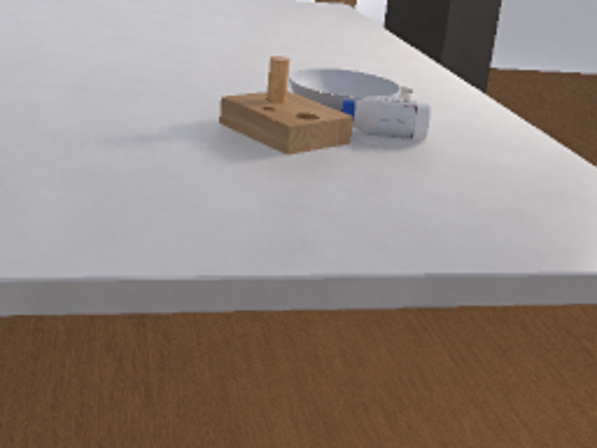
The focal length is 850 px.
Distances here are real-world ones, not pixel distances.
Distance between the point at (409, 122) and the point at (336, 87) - 19 cm
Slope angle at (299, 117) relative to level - 6 degrees
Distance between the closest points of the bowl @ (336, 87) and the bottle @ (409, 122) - 1 cm
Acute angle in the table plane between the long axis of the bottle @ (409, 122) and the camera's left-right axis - 1 degree
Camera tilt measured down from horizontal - 23 degrees
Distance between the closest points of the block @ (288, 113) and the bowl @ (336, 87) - 2 cm
